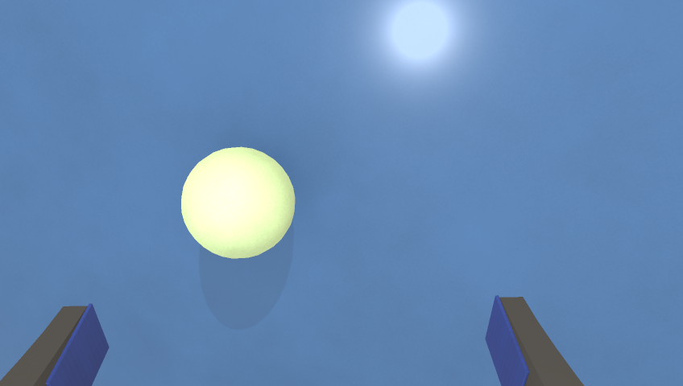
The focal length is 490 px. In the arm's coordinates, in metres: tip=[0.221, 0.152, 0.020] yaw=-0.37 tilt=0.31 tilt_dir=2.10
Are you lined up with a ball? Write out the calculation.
Ball: pixel (238, 203)
Going straight down, the gripper lands at: (350, 214)
Gap right in the picture ≈ -0.031 m
Gap up in the picture ≈ 0.020 m
Picture right, in the arm's axes = (cos(yaw), sin(yaw)) = (cos(-0.37), sin(-0.37)) = (0.932, -0.362)
Picture up, in the arm's axes = (-sin(yaw), cos(yaw)) = (0.362, 0.932)
Move = gap right × picture right + gap up × picture up = -0.031 × (0.932, -0.362) + 0.020 × (0.362, 0.932) = (-0.022, 0.030) m
Target = tip + move = (0.221, 0.152) + (-0.022, 0.030) = (0.199, 0.182) m
Distance to move = √((-0.022)² + 0.030²) = 0.037 m
Lined up (within 0.02 m)? 0.037 ≥ 0.02, so no
